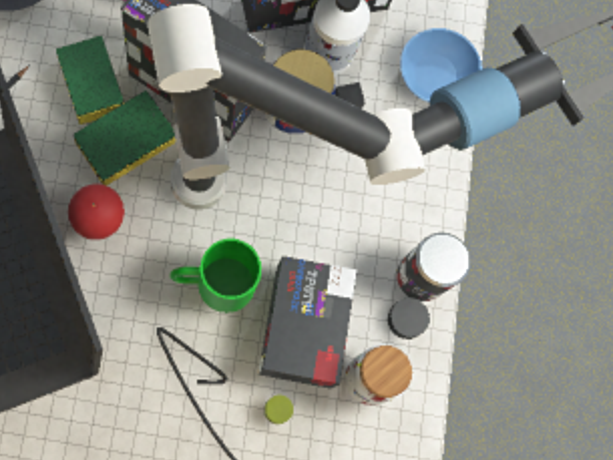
<question>How far does pixel (x=400, y=234) sit from the can at (x=433, y=266) (meters)? Digits only.</question>
<answer>0.14</answer>
<question>Looking at this photo, what's the depth of the cap at (x=409, y=318) (meters)? Digits only.</question>
<answer>1.38</answer>
<question>So is the can at (x=433, y=266) further from the camera than 0.6 m, would you say? (Y/N)</question>
<answer>Y</answer>
